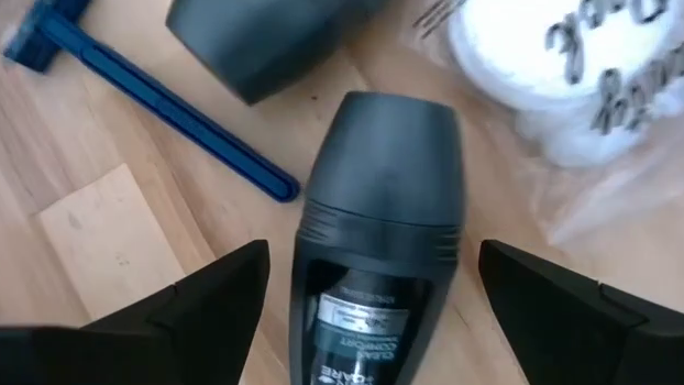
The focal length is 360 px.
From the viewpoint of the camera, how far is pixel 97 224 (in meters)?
0.14

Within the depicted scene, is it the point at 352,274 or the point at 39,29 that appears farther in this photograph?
the point at 39,29

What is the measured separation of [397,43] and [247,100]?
58 mm

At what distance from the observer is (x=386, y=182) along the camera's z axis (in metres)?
0.09

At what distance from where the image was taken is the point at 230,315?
0.08 m

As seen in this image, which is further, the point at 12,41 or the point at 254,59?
the point at 12,41

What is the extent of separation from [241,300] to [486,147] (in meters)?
0.09

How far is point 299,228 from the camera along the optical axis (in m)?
0.10

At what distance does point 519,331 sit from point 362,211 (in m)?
0.05

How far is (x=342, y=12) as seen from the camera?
9.6 cm

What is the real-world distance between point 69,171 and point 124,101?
1.35 inches

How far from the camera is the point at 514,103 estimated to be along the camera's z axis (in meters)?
0.11

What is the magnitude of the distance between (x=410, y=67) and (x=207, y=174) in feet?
0.27

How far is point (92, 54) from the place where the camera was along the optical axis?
0.12 m

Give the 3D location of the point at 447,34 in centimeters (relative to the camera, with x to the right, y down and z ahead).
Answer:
(3.6, -5.5, 12.3)

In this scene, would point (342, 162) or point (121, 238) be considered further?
point (121, 238)

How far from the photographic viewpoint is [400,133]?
0.09 meters

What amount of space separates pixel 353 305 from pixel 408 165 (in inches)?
1.53

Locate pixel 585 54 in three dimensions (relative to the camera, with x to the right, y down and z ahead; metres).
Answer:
(0.069, -0.039, 0.100)

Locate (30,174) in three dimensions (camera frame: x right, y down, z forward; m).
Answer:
(-0.120, -0.007, 0.136)

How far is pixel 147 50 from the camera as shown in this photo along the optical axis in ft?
0.43
